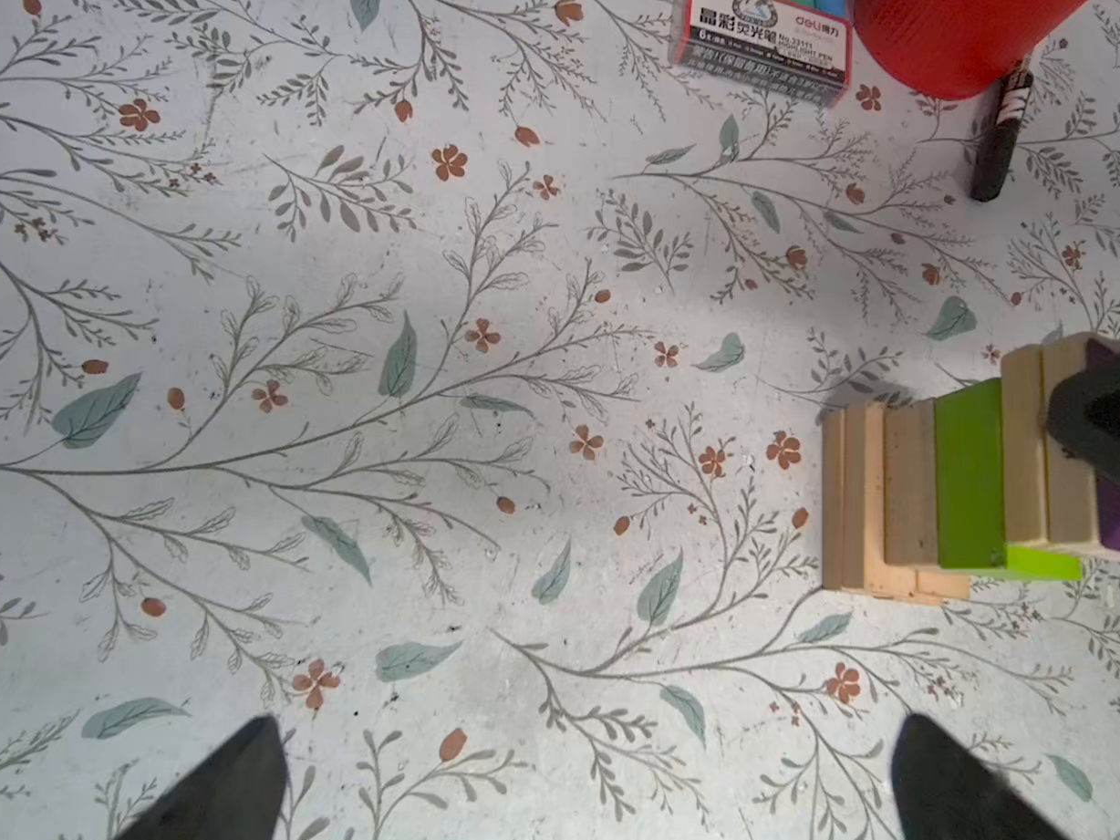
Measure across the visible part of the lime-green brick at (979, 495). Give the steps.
True size ≈ 6.5 cm
Edges: (937, 400), (1016, 578)
Size in the image = √((1016 − 937)² + (578 − 400)²) = 195 px
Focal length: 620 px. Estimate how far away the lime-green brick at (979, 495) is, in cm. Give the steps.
Distance from the camera = focal length × true size / size in the image = 620 × 6.5 / 195 = 20.7 cm
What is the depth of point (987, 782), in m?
0.078
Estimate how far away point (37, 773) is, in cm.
20.3
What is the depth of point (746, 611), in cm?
26.4
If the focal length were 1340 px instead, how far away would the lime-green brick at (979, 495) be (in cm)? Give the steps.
Distance from the camera = focal length × true size / size in the image = 1340 × 6.5 / 195 = 44.7 cm
